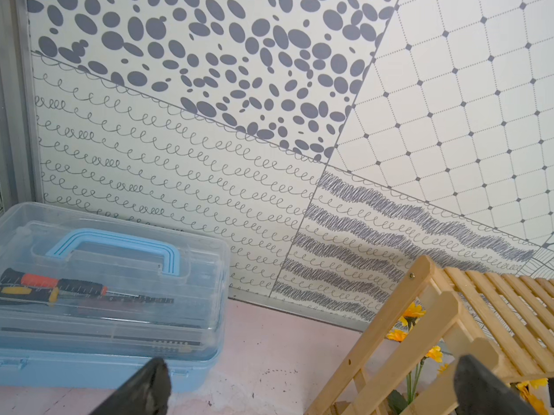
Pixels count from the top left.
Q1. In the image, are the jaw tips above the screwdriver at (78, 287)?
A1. No.

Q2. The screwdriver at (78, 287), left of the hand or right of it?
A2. My answer: left.

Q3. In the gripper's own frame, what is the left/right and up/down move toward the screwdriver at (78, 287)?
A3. Move 0.260 metres left and 0.136 metres down.

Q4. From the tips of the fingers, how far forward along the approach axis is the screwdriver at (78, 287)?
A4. 0.194 metres forward.

